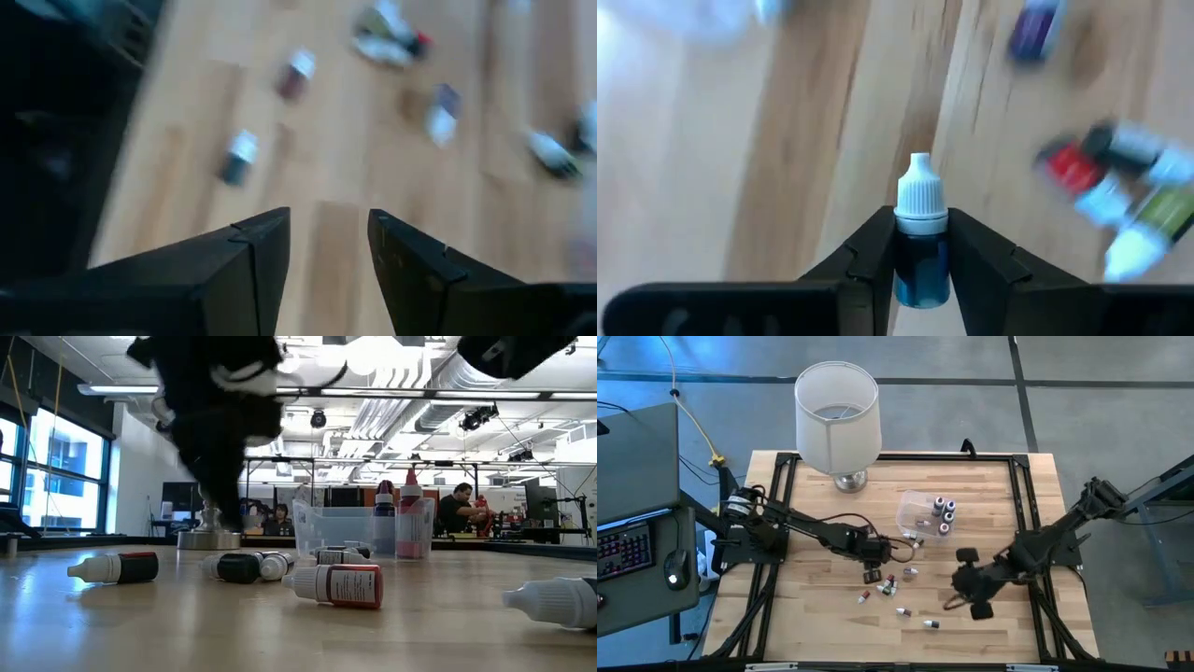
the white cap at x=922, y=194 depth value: 9.3 cm
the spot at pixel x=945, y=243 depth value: 9.5 cm
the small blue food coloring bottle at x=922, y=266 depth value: 9.2 cm
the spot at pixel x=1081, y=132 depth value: 15.5 cm
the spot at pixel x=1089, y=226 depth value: 15.3 cm
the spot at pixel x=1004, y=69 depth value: 15.8 cm
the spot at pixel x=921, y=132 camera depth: 15.9 cm
